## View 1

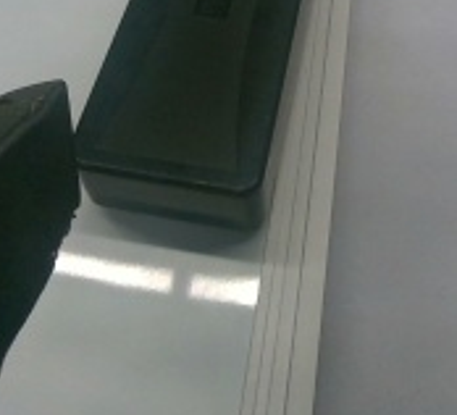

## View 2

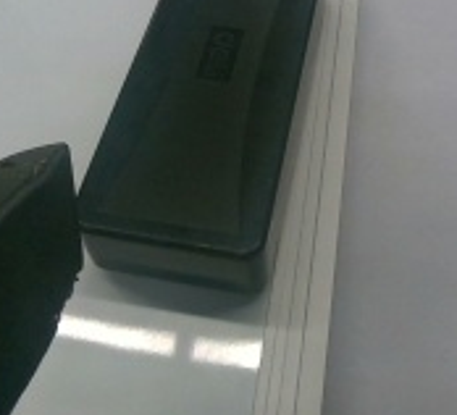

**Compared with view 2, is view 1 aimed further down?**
Yes.

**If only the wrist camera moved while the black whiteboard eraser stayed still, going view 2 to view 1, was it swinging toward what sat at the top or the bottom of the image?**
The bottom.

